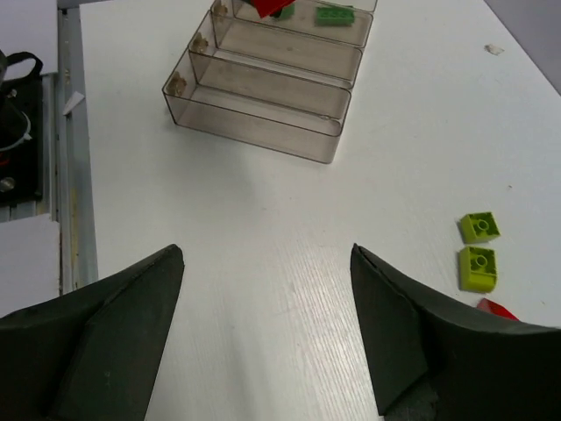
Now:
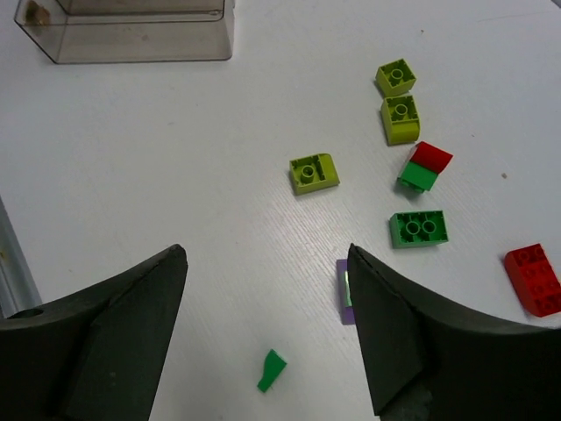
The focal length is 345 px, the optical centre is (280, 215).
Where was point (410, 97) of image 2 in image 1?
[491, 251]
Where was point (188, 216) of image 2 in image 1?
[259, 303]
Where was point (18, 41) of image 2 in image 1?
[150, 96]
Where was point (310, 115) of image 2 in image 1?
[392, 238]
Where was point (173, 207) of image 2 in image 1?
[247, 290]
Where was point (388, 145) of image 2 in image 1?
[459, 288]
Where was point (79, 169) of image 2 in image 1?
[170, 227]
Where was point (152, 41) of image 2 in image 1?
[268, 133]
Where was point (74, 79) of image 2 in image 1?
[188, 142]
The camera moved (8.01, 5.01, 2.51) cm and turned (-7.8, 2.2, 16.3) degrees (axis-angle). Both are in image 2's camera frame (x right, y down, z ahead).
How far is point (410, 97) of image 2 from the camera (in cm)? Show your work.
In image 1: (491, 251)
Lens distortion: small
Corrected for the turn = (491, 251) rotated by (7.8, -2.2, -16.3) degrees = (470, 146)
Parallax in x = 470 − 410 = 60 px
Pixels from centre = 470 − 280 = 190 px
Depth = (focal length × move right − pixels from centre × move ahead) ÷ parallax = (345 × 8.01 − 190 × 2.51) ÷ 60 = (2763.45 − 476.9) ÷ 60 = 2286.55 ÷ 60 = 38.1 cm
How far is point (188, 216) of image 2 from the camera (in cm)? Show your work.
In image 1: (259, 303)
Lens distortion: small
Corrected for the turn = (259, 303) rotated by (7.8, -2.2, -16.3) degrees = (265, 259)
Parallax in x = 265 − 188 = 77 px
Pixels from centre = 265 − 280 = -15 px
Depth = (focal length × move right − pixels from centre × move ahead) ÷ parallax = (345 × 8.01 − (-15) × 2.51) ÷ 77 = (2763.45 − (-37.65)) ÷ 77 = 2801.1 ÷ 77 = 36.4 cm
